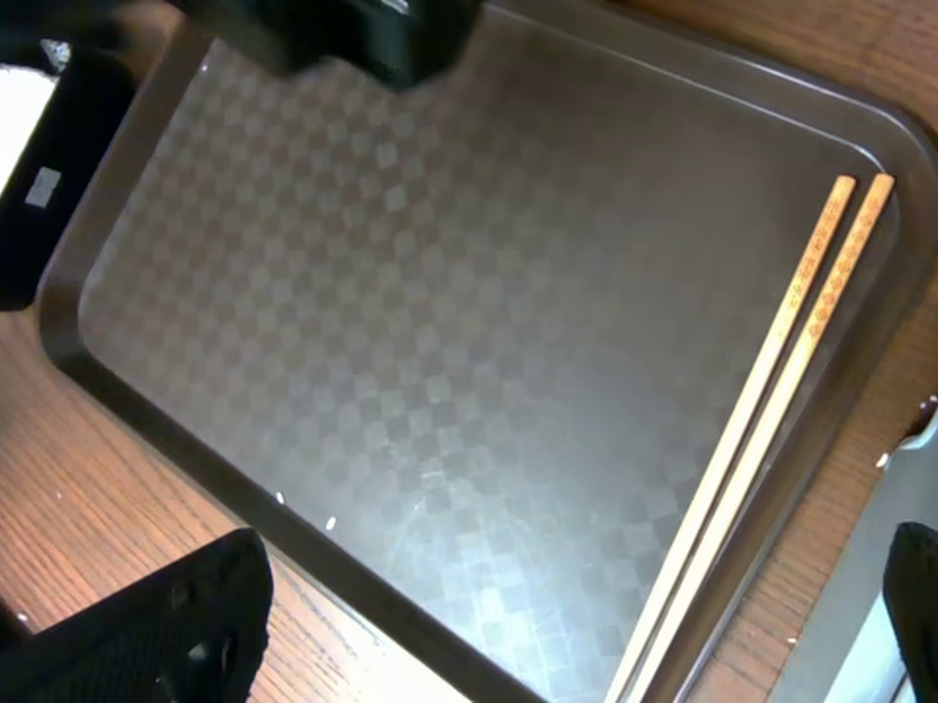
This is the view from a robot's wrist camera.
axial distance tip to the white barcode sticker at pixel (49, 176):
29.3 cm
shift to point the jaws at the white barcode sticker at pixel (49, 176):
left by 29.5 cm, up by 1.2 cm
